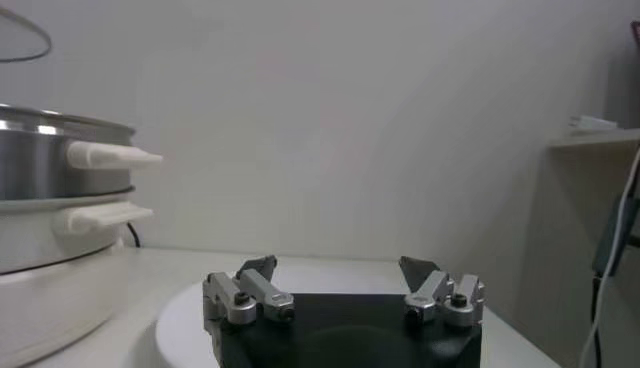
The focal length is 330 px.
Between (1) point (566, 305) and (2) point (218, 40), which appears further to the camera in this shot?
(1) point (566, 305)

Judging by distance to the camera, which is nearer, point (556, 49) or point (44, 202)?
point (44, 202)

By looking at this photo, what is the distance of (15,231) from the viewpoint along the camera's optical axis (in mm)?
259

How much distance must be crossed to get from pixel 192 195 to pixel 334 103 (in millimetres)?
348

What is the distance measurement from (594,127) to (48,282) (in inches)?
35.29

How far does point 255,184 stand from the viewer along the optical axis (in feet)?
2.224

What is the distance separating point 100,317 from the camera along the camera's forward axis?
338mm

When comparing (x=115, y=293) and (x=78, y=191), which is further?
(x=115, y=293)

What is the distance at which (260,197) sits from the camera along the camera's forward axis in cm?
68.1

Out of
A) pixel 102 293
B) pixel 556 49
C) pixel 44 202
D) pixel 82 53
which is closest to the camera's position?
pixel 44 202

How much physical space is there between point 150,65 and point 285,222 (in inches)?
16.20

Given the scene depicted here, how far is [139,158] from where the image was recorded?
33.1 cm

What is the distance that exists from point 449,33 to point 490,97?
163mm

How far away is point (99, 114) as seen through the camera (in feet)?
2.124

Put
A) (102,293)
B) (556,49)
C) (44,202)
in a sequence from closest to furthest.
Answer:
(44,202) < (102,293) < (556,49)

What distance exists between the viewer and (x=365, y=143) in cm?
69.0

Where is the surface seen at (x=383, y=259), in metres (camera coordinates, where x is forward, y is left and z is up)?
(0.715, -0.131, -0.162)

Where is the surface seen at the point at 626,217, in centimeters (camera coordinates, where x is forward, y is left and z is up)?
(48.4, -45.1, -4.8)

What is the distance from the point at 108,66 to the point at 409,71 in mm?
603

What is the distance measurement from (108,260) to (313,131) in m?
0.436

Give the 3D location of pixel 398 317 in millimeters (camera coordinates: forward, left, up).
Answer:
(147, -34, -59)

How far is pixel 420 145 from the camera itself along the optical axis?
70.2cm

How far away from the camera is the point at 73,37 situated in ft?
2.055
